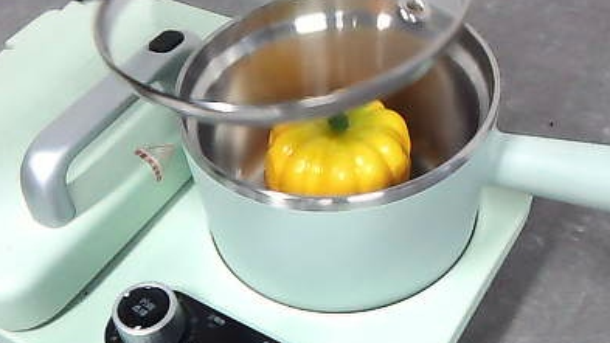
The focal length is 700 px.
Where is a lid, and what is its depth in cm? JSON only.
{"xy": [336, 27], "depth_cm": 38.3}
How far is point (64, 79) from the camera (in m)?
0.449
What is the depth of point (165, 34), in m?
0.399
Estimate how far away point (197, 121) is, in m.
0.343
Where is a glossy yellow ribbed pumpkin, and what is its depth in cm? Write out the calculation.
Pixel: (356, 151)
Edges: (265, 173), (408, 137)
Size in pixels = sqrt((408 - 265)^2 + (173 - 137)^2) = 147 px
Physical size ≈ 7.8 cm
Depth = focal length * physical size / size in pixels = 700 * 7.8 / 147 = 37.1 cm
